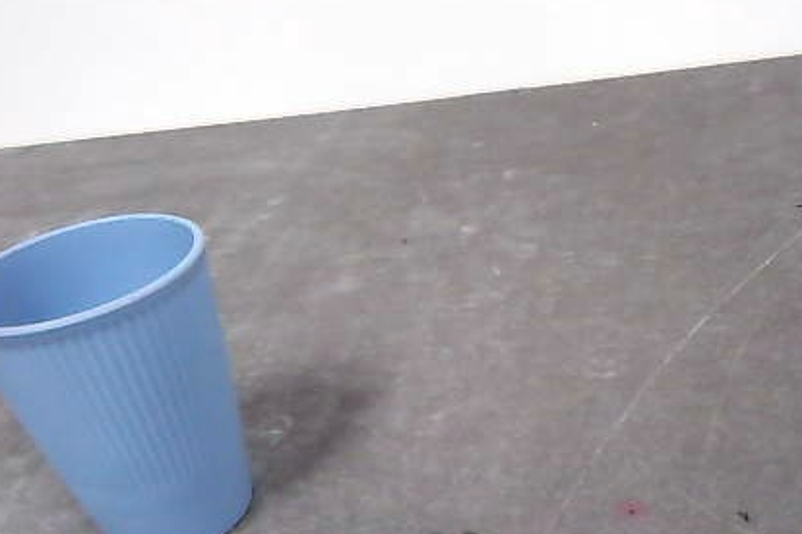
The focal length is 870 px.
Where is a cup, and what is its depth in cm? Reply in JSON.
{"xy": [92, 324], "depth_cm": 25.3}
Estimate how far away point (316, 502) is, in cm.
33.1
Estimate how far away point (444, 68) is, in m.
0.735
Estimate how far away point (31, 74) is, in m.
0.787
